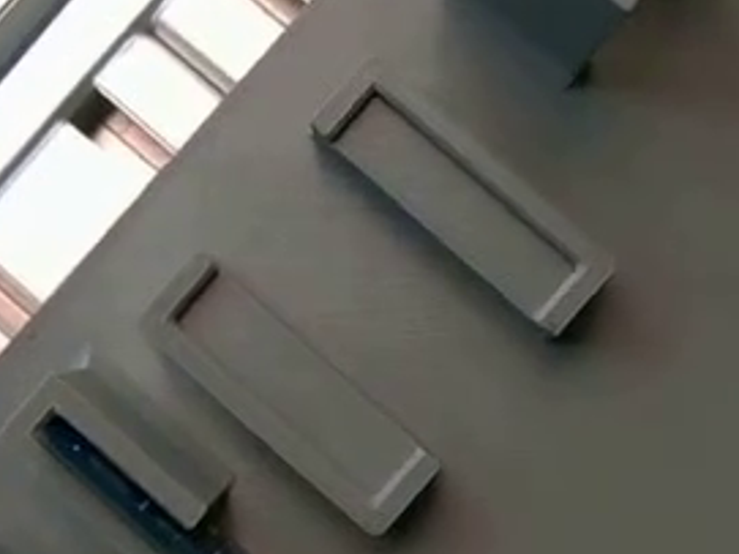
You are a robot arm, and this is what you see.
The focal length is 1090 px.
From where the picture was taken, the spot at (554, 369) is about 203 mm away.
Along the camera's viewing axis, the spot at (413, 268) is 203 mm out.
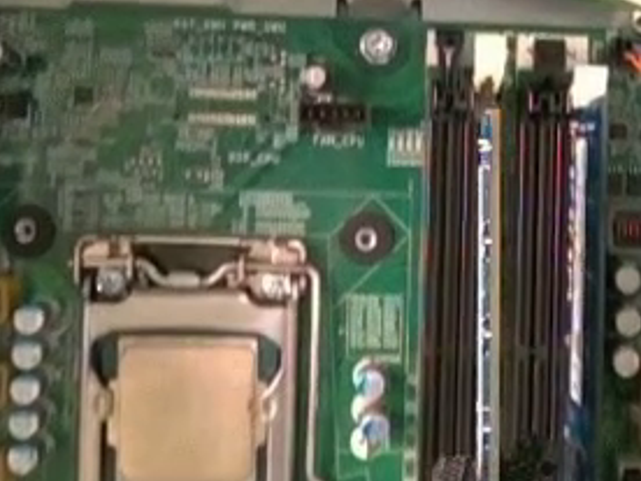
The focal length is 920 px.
From where the picture was taken, the spot at (358, 8) is about 215 mm away.
Along the camera's viewing axis, the spot at (98, 245) is 209 mm out.
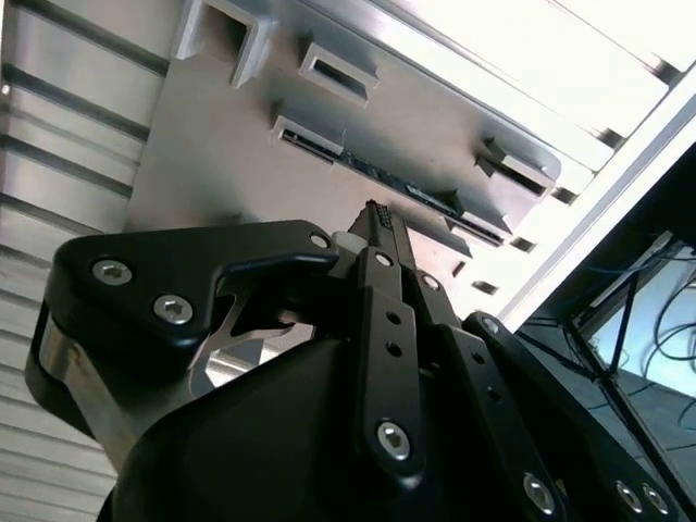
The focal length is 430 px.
From where the picture was taken, the spot at (295, 183) is about 250 mm away.
Along the camera's viewing axis, the spot at (654, 392) is 1569 mm out.
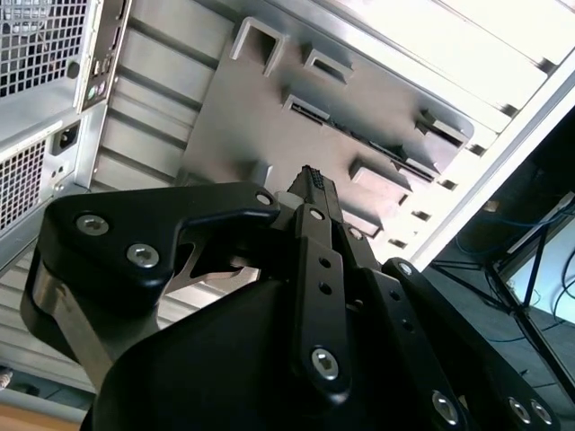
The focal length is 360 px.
From where the picture was taken, the spot at (481, 305) is about 1547 mm away.
Along the camera's viewing axis, the spot at (48, 166) is 280 mm out.
